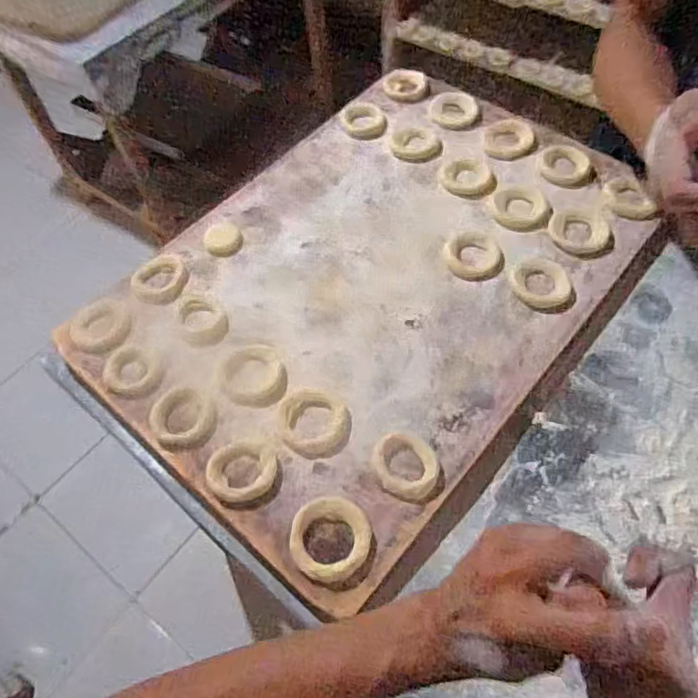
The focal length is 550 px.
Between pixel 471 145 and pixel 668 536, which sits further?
pixel 471 145

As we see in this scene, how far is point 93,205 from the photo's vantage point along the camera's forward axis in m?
2.135

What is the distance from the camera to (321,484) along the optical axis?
0.493m

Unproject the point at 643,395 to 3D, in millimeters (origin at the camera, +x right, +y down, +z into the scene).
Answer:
(294, 46, 546)

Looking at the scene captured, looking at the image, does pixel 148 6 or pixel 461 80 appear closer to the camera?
pixel 148 6

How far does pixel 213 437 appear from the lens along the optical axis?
20.32 inches

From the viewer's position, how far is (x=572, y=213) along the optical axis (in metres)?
0.640

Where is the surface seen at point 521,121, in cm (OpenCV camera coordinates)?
(22.8, -30.0, 72.2)

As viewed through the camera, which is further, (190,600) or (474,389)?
(190,600)

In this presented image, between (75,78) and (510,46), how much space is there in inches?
48.90

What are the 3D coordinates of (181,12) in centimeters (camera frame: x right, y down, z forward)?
(-44.9, -90.0, 146.4)

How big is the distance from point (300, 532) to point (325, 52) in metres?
1.986

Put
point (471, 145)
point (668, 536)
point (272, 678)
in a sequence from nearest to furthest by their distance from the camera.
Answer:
1. point (272, 678)
2. point (668, 536)
3. point (471, 145)

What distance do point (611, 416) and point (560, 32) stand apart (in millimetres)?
1455

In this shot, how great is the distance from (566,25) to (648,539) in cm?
156.3

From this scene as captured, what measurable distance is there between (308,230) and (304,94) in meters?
1.638

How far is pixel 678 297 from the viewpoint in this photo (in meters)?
0.604

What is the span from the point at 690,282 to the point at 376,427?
0.401 metres

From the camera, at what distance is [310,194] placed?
27.10 inches

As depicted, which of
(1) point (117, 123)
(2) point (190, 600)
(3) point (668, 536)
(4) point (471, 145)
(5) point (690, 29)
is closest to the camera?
(3) point (668, 536)

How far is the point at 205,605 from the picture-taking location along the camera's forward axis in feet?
4.370

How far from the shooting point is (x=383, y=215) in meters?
0.664

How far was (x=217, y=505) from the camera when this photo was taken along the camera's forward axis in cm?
48.3
